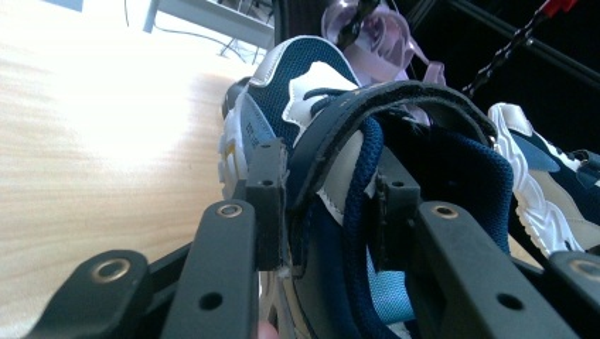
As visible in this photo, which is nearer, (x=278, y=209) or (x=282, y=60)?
(x=278, y=209)

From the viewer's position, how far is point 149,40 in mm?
446

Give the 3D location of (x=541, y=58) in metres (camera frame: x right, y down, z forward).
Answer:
(0.891, -0.411, 1.123)

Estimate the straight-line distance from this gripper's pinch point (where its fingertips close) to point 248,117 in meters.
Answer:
0.054

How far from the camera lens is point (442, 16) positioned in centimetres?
142.0

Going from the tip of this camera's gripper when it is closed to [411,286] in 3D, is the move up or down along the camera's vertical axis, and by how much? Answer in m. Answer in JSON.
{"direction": "down", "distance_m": 0.027}

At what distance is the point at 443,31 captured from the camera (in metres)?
1.419

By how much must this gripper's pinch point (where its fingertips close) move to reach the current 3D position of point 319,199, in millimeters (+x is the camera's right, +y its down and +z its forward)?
(-4, 7, -25)

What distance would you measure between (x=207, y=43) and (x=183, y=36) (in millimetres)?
159

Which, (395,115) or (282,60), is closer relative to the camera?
(395,115)

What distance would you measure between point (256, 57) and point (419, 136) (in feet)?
7.040

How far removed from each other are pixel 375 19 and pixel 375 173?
0.837 feet

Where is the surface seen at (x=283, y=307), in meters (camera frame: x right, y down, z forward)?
(-0.005, 0.046, 0.103)

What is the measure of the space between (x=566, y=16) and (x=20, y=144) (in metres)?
1.563

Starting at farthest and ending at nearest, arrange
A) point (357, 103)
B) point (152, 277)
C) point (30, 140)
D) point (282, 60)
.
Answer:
point (30, 140), point (282, 60), point (357, 103), point (152, 277)

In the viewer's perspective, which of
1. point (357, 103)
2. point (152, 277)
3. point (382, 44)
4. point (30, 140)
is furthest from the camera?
point (382, 44)

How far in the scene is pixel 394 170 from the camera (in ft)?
0.278

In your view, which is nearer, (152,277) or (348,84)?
(152,277)

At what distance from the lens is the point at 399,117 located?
0.110 m

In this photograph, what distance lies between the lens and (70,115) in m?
0.270

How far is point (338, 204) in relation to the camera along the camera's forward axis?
0.278 feet

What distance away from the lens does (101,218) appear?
0.216 m

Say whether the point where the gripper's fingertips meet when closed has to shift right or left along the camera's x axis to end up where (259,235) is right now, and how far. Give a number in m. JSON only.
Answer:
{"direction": "left", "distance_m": 0.020}

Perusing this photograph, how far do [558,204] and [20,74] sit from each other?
1.949 feet

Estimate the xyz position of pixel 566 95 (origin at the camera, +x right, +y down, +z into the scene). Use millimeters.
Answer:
(929, -259, 1061)

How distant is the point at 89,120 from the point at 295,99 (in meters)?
0.235

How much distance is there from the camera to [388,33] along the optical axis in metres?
0.293
